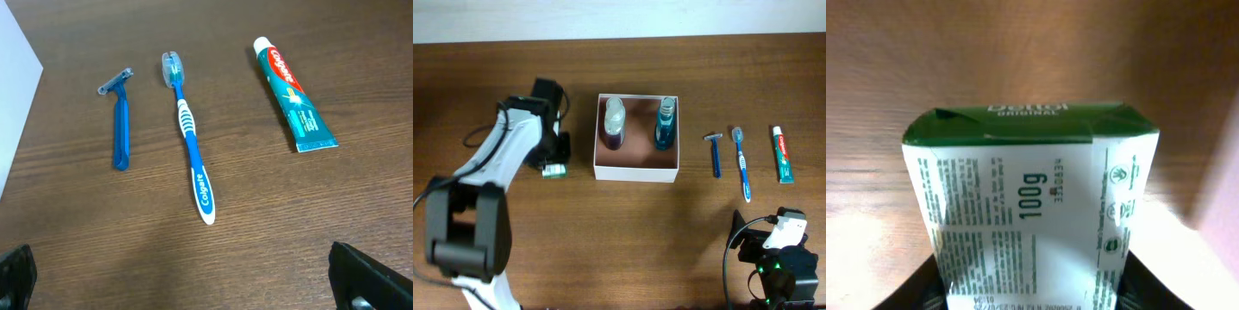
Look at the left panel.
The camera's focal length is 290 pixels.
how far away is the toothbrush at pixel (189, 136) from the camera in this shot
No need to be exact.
0.26m.
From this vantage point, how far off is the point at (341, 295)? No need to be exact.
0.09m.
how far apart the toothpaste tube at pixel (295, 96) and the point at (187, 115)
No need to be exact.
0.10m.
